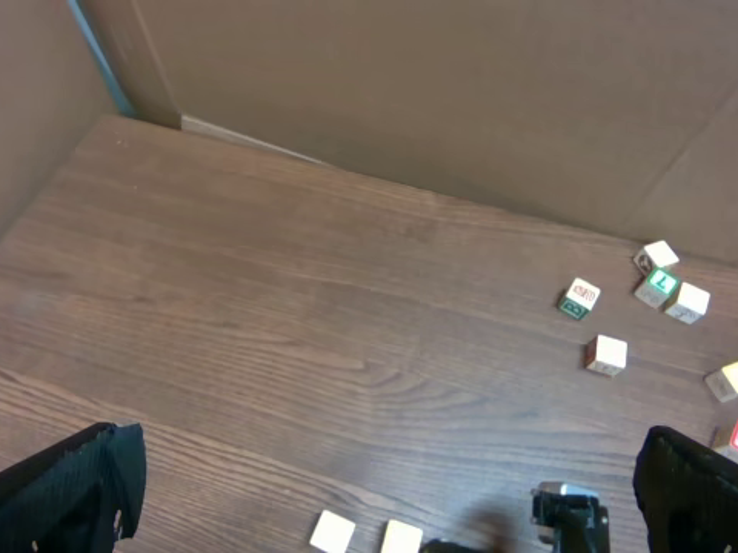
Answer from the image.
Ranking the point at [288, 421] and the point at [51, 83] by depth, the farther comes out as the point at [51, 83].
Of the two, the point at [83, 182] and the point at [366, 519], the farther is the point at [83, 182].
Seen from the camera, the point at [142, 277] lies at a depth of 58.2 centimetres.
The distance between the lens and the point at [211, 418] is 50.1 centimetres.
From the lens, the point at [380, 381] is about 52.5 centimetres away.
